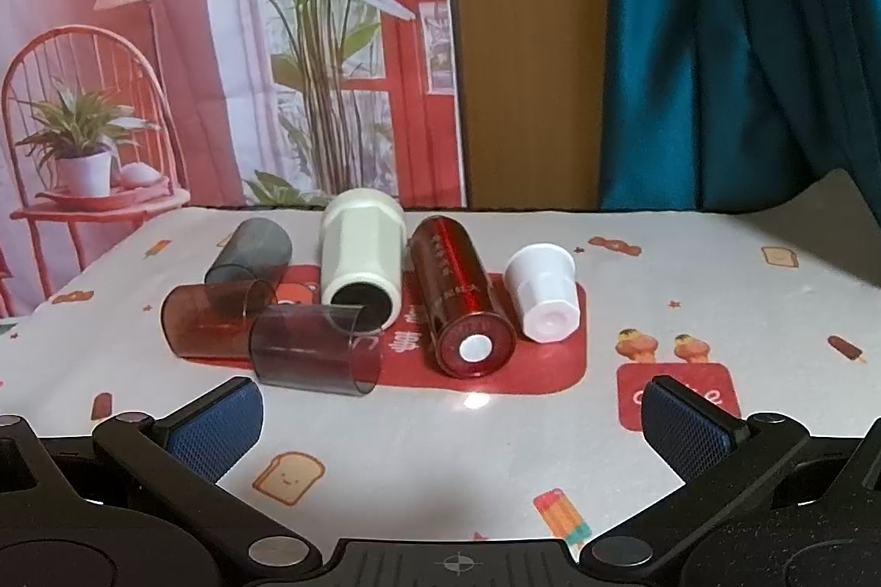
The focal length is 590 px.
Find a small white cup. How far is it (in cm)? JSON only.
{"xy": [542, 288], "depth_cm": 47.4}
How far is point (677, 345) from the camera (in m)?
0.463
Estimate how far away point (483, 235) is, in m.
0.675
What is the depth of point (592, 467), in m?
0.361
